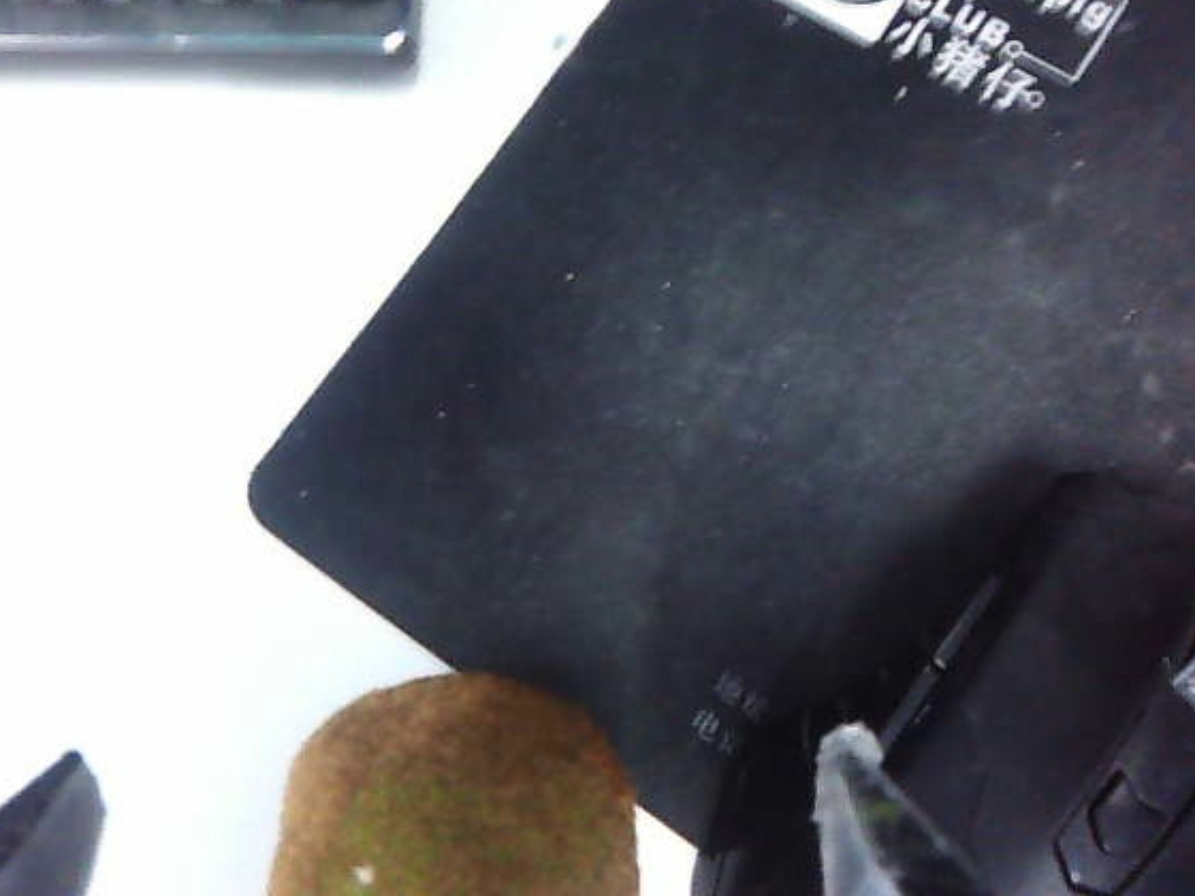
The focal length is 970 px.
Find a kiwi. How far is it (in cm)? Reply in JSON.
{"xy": [453, 788], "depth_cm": 13.5}
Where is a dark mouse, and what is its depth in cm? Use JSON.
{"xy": [1070, 726], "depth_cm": 14.5}
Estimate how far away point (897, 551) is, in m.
0.184
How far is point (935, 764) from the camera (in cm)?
14.9
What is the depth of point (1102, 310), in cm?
19.3
